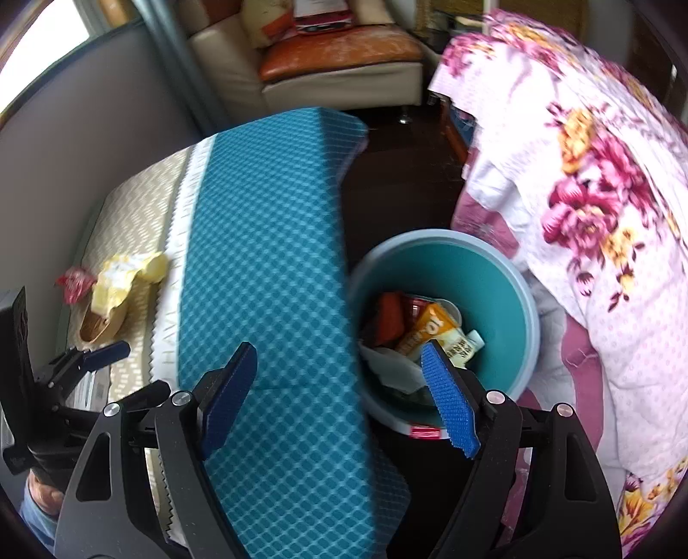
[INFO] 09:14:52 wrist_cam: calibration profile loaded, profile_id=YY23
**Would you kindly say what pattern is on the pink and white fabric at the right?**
Flowers and small dots

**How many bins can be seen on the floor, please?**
One

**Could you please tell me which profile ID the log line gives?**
YY23

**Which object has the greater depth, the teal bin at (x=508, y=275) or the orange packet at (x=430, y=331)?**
orange packet

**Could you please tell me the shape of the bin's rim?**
Round

